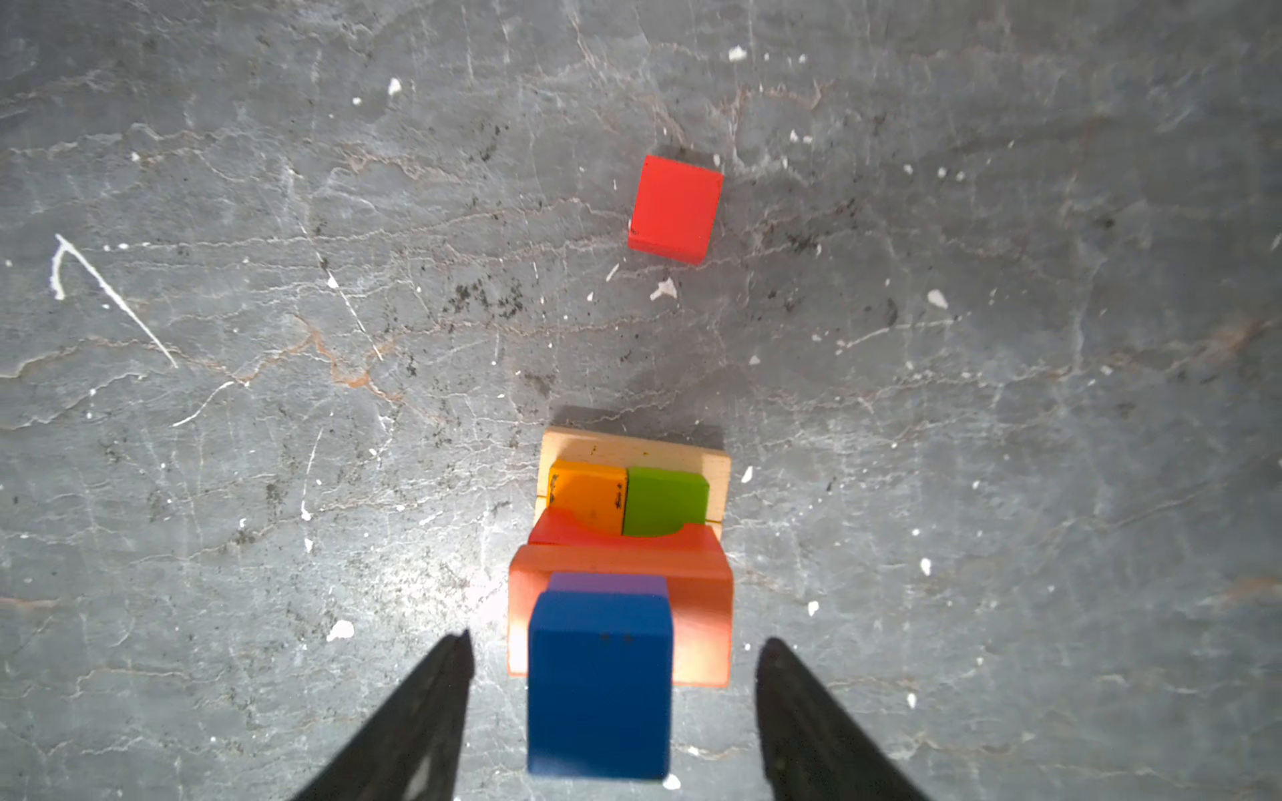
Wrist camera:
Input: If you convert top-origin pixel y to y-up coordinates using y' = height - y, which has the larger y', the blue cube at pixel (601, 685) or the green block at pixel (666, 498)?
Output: The green block
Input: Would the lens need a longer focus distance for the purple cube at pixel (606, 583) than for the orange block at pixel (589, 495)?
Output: No
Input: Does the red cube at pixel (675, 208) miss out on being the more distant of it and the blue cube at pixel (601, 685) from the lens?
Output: No
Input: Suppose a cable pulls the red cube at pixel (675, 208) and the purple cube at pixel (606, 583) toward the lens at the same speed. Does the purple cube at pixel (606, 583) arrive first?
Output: Yes
